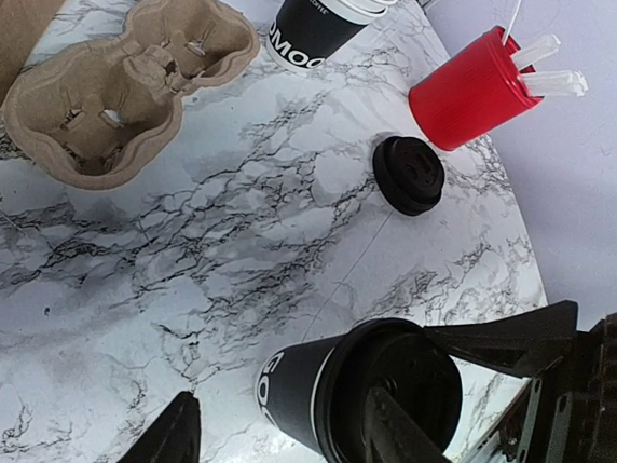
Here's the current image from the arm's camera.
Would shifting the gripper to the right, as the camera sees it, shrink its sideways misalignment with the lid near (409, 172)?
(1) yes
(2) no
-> 1
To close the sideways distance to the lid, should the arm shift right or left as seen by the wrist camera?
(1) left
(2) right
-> 2
